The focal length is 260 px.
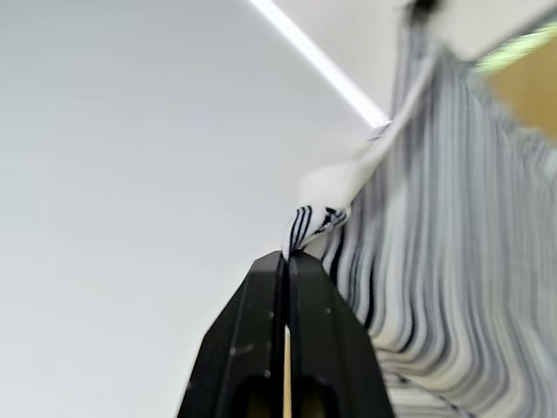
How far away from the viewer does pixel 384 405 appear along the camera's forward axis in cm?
4.9

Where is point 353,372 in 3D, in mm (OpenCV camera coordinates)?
(14, 29, 53)

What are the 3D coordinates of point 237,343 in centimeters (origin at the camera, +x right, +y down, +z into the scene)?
(-1.0, 2.6, 5.9)

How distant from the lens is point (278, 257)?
0.288 feet

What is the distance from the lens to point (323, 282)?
0.074 meters

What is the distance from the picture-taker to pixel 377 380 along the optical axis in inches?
2.06

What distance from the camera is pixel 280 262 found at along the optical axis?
85mm

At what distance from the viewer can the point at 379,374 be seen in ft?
0.176

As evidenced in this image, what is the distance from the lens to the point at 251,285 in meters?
0.072

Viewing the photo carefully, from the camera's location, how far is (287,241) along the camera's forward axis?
10.5 cm

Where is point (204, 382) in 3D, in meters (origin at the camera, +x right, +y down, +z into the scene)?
(-0.015, 0.031, 0.052)

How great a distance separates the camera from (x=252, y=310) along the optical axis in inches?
2.56
